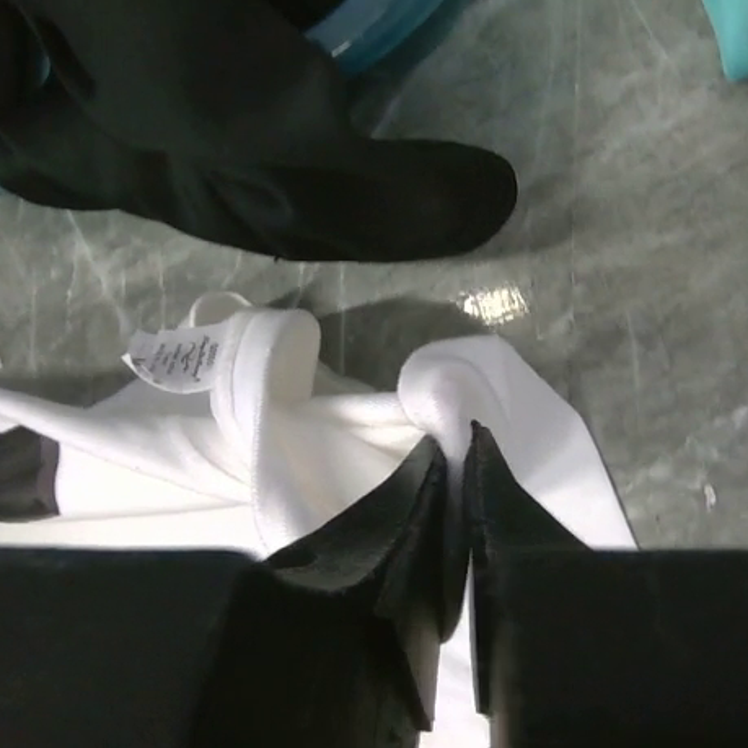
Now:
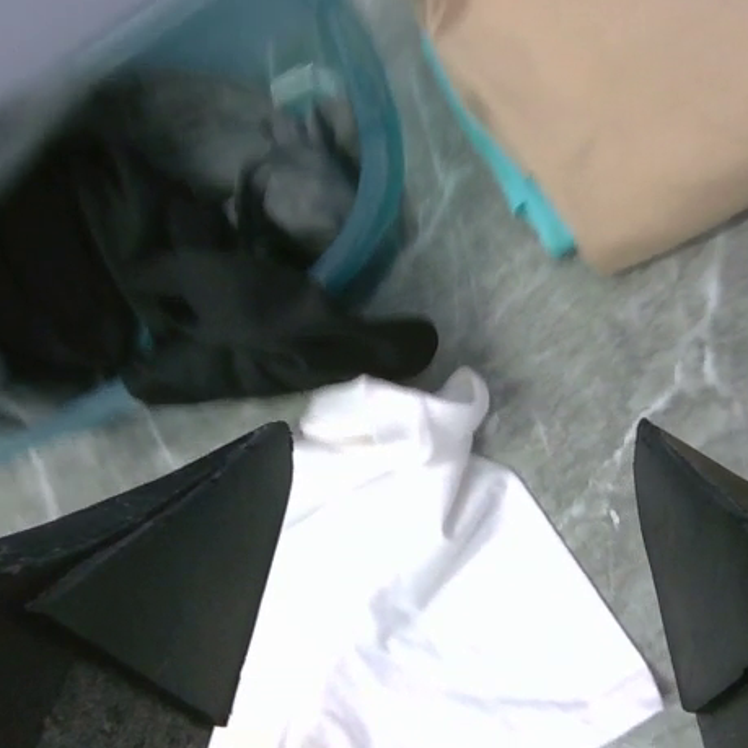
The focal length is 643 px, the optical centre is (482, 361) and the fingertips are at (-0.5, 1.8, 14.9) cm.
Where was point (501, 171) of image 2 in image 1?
out of view
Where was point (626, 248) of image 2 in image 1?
out of view
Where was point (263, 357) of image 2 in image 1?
[218, 180]
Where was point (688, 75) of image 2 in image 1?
out of view
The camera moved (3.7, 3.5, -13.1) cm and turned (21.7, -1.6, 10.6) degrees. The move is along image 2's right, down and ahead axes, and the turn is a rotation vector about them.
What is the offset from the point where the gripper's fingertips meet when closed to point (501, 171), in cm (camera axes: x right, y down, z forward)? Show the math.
Same point in image 1: out of view, so can't triangulate
Depth by eye ~ 37.8 cm
Right of the camera = (x - centre x) * depth / focal length = (501 - 482) * 37.8 / 643 = 1.1 cm
Down from the camera = (y - centre y) * depth / focal length = (171 - 361) * 37.8 / 643 = -11.2 cm
Offset = (right, down, depth) - fingertips = (1.1, -11.2, 37.8) - (-0.5, 1.8, 14.9) = (1.6, -13.0, 22.9) cm
If I closed now, would that point be between the fingertips? no
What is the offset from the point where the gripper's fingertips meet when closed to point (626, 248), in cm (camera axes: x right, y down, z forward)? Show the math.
Same point in image 1: out of view, so can't triangulate
Depth by eye ~ 33.2 cm
Right of the camera = (x - centre x) * depth / focal length = (626 - 482) * 33.2 / 643 = 7.4 cm
Down from the camera = (y - centre y) * depth / focal length = (248 - 361) * 33.2 / 643 = -5.8 cm
Offset = (right, down, depth) - fingertips = (7.4, -5.8, 33.2) - (-0.5, 1.8, 14.9) = (7.9, -7.6, 18.3) cm
If I closed now, would that point be between the fingertips? no
